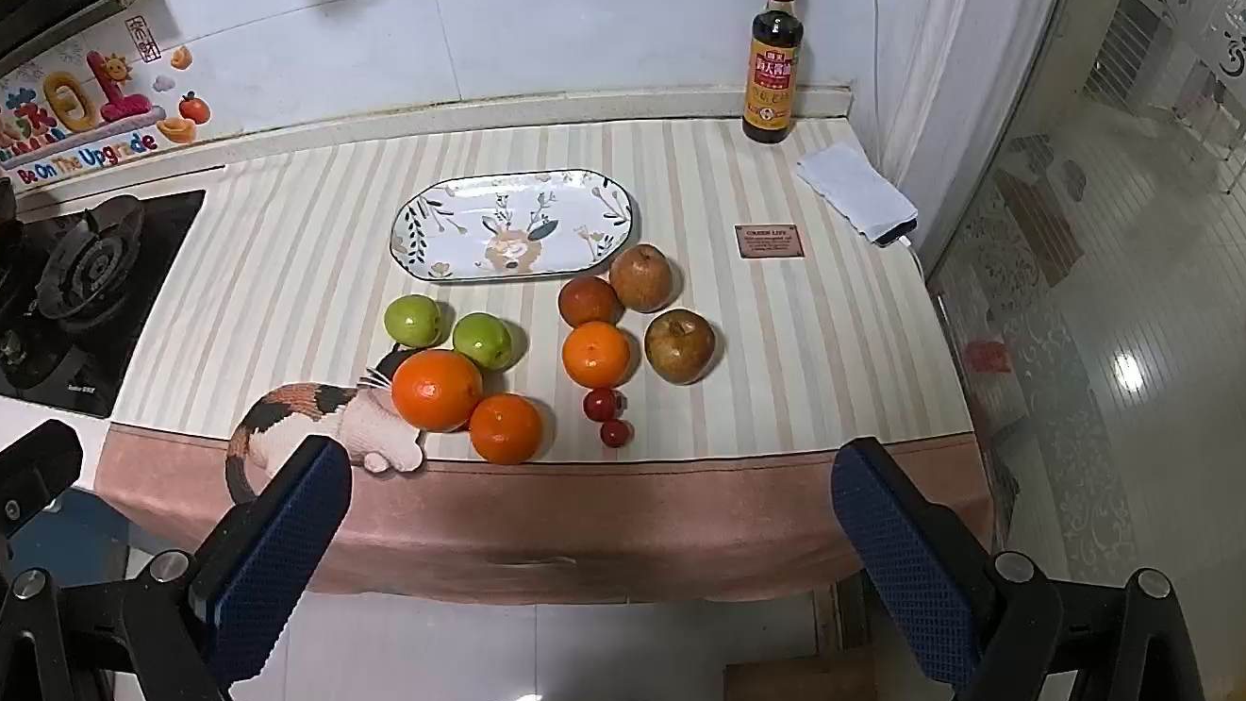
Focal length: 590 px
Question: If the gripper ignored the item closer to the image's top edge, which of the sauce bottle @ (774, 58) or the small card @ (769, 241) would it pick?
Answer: the small card

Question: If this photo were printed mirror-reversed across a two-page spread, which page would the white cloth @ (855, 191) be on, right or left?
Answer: left

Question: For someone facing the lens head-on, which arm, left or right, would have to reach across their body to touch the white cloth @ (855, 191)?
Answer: right

